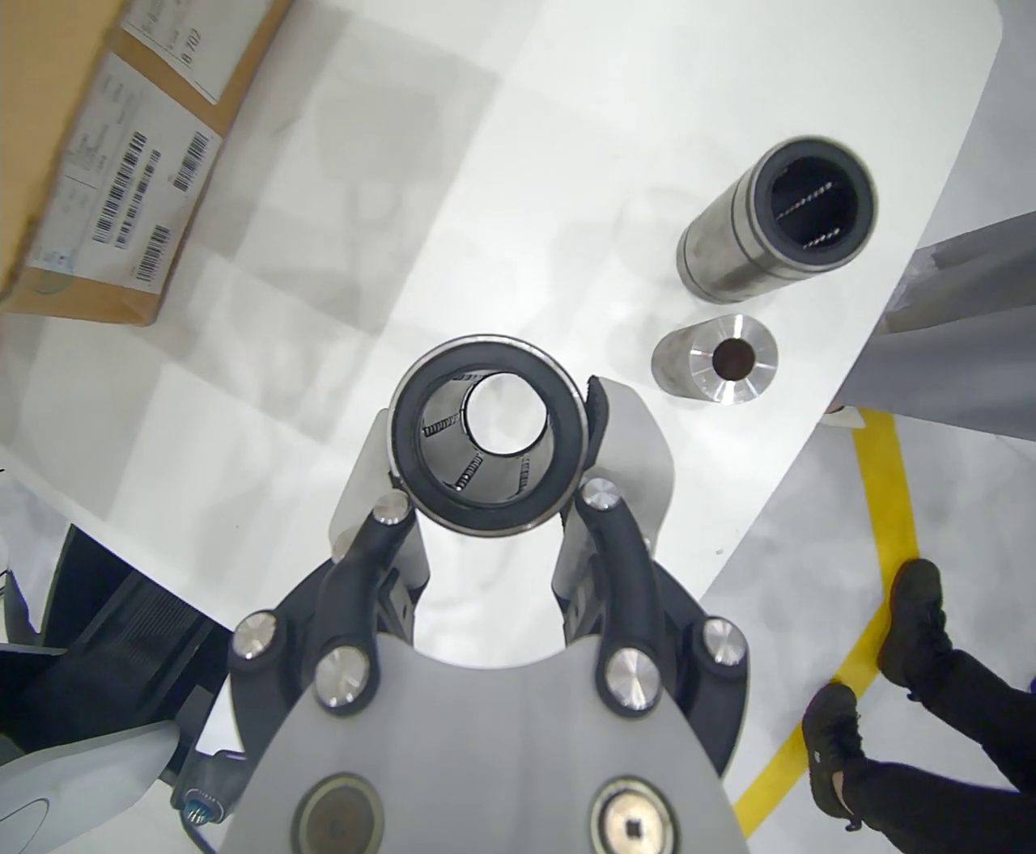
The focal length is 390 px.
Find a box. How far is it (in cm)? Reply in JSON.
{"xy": [120, 102], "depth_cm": 15.6}
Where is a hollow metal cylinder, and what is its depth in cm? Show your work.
Position in the image: (796, 217)
Edge pixels: (753, 165), (793, 280)
Apparent size = √((793 − 753)² + (280 − 165)²) = 122 px
Actual size ≈ 4.6 cm
Distance from the camera = focal length × actual size ÷ apparent size = 390 × 4.6 ÷ 122 = 14.7 cm
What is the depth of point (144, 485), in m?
0.246
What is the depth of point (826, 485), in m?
0.788
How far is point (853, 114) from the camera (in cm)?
18.7
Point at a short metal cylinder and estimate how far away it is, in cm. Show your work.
Position in the image: (721, 360)
Edge pixels: (705, 321), (726, 404)
Apparent size = √((726 − 705)² + (404 − 321)²) = 86 px
Actual size ≈ 3.7 cm
Distance from the camera = focal length × actual size ÷ apparent size = 390 × 3.7 ÷ 86 = 16.8 cm
